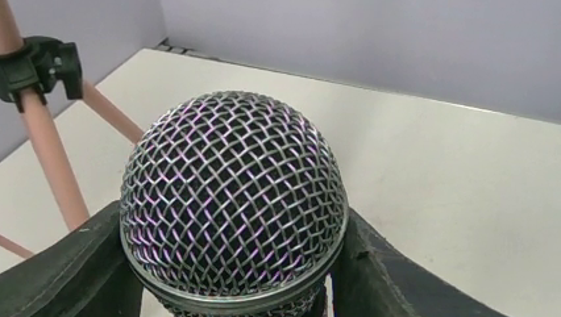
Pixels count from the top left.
**Please estimate how far the surface at (73, 5) lies from the surface at (190, 280). (Unit: centimeters) Digits only.**
77.6

**Of the two, the surface at (73, 5) and the surface at (1, 286), which one is farther back?**
surface at (73, 5)

**Taking 8.4 centimetres as the threshold, is the surface at (190, 280) beyond it from the camera?**
yes

**Please verify whether the lens is less than 30 centimetres from the surface at (418, 254).**
no

**So how far is the surface at (549, 265) from the surface at (545, 153) in centimeters? Digits only.**
17.4

**Under 30 centimetres from the camera, the surface at (545, 153)?**
no

